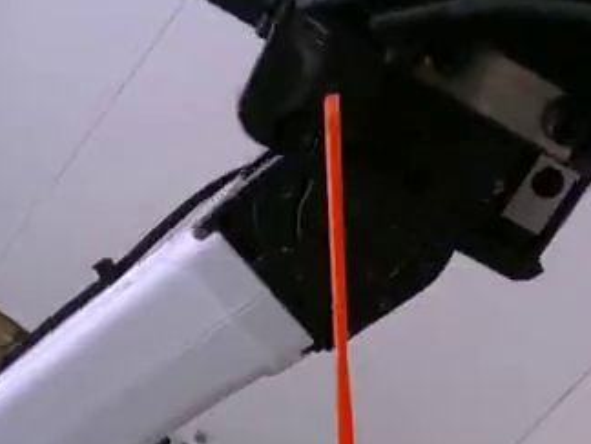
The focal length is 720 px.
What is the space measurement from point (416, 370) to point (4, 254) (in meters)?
0.480

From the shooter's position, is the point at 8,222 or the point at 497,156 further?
the point at 8,222

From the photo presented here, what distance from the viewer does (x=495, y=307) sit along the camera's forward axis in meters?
0.790

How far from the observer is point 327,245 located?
20.4cm

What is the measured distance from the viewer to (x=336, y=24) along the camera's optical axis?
103 mm

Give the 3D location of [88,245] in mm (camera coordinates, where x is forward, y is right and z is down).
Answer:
(804, -226, 28)

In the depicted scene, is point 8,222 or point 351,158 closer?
point 351,158

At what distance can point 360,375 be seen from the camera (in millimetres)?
817

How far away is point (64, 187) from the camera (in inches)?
31.19

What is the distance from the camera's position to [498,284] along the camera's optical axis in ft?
2.572

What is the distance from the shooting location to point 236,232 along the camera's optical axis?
211mm

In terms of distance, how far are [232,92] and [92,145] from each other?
16.0 centimetres

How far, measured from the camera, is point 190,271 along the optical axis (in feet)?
0.721

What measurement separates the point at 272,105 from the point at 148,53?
674 mm

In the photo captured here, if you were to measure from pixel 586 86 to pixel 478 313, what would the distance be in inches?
28.71

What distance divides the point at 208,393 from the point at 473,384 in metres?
0.633

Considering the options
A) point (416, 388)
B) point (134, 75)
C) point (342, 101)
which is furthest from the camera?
point (416, 388)

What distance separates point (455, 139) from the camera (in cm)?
13.2

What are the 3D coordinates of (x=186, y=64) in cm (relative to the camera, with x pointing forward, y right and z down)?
(75.9, -10.9, -15.8)

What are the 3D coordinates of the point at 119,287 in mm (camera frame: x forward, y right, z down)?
(245, -59, 22)

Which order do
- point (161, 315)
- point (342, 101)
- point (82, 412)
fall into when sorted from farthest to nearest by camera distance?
point (82, 412), point (161, 315), point (342, 101)

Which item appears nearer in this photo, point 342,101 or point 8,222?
point 342,101

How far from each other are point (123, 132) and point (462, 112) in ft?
2.244
